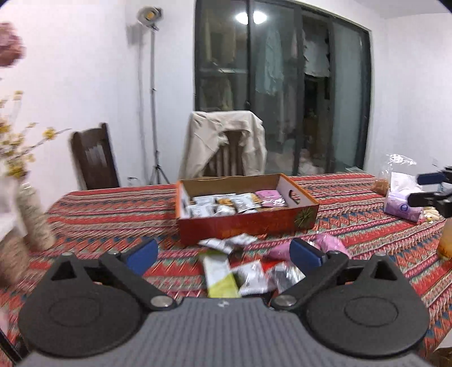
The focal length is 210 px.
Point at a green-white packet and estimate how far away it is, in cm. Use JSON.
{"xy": [220, 278], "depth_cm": 32.4}
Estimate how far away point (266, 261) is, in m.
0.387
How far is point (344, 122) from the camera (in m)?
2.291
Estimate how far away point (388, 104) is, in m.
2.038
